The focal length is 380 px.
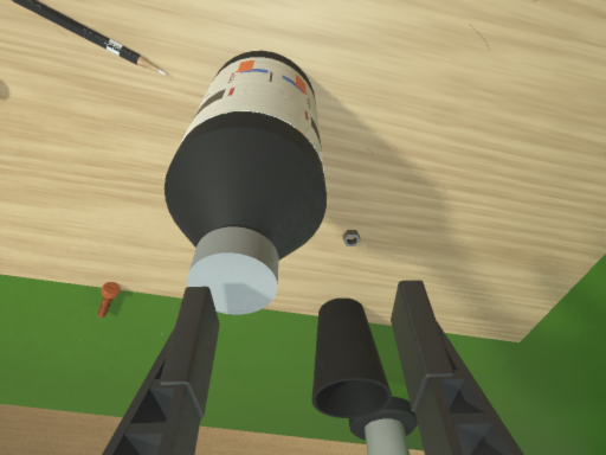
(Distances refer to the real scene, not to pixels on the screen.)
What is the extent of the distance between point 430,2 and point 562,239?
0.23 meters

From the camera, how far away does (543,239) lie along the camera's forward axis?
330mm

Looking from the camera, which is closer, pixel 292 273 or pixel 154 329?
pixel 292 273

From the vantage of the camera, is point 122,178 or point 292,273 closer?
point 122,178

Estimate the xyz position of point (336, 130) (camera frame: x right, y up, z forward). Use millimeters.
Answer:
(23, 67, 264)

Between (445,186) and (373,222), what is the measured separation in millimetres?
62

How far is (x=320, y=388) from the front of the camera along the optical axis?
0.996 ft

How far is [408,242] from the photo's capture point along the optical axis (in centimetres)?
32.8

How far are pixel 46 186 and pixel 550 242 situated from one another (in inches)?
16.26

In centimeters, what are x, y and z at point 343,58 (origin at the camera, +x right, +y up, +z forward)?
(2.5, 10.3, 23.4)

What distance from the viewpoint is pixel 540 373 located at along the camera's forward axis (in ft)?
1.53

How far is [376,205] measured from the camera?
304mm

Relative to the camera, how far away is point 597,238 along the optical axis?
33.0 centimetres

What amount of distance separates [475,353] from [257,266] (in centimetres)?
40.1

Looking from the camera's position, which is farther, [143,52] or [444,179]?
[444,179]

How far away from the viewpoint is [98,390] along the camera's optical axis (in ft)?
1.55

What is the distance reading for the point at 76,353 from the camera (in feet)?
1.39
